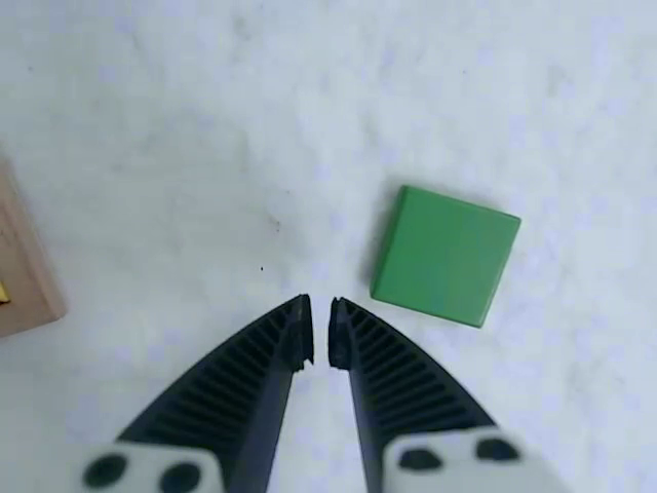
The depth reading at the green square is 13.8 cm.
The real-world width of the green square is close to 3.7 cm.
